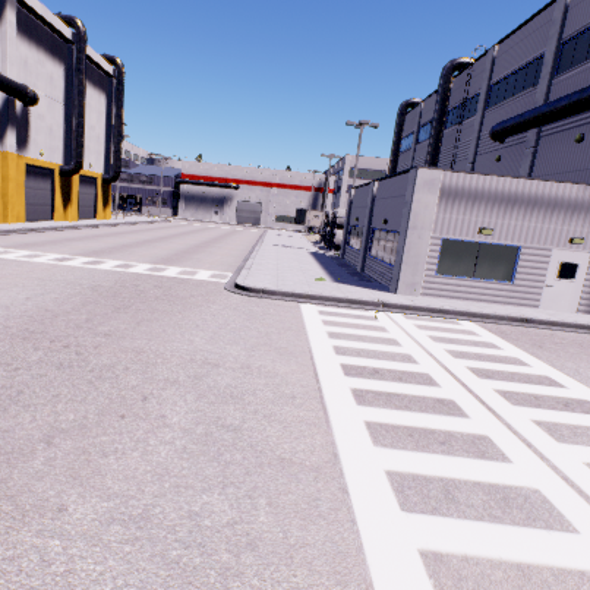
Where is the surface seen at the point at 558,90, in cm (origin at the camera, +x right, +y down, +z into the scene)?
(1297, -1016, 2532)

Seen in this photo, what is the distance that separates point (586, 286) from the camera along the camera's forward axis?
19800 mm

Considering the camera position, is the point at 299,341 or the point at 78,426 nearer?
the point at 78,426

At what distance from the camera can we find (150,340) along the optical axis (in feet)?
32.3

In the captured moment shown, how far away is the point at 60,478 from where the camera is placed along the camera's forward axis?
4648 mm

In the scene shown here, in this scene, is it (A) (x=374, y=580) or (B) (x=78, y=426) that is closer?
(A) (x=374, y=580)

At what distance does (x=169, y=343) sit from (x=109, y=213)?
154 feet

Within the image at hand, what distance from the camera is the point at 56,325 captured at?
9993 mm

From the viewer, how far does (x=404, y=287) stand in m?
19.3

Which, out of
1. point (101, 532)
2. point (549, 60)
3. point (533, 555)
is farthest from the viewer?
point (549, 60)

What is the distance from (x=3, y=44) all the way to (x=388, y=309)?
31164 millimetres

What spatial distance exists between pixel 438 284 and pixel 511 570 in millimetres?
15828

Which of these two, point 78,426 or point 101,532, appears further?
point 78,426

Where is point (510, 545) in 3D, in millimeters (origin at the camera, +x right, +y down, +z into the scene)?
(2091, 2477, 4771)

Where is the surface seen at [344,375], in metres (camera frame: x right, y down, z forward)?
(0.93, 1.59, 9.25)

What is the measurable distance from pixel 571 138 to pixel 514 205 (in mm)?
7417

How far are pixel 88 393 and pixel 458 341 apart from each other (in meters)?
10.1

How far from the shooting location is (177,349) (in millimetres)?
9492

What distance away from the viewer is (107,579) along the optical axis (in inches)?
137

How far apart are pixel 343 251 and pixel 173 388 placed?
2846 cm

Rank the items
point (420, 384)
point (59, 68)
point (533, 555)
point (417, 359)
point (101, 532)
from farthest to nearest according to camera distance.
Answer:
1. point (59, 68)
2. point (417, 359)
3. point (420, 384)
4. point (533, 555)
5. point (101, 532)

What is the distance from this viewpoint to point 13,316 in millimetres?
10230

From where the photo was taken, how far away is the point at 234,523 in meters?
4.40
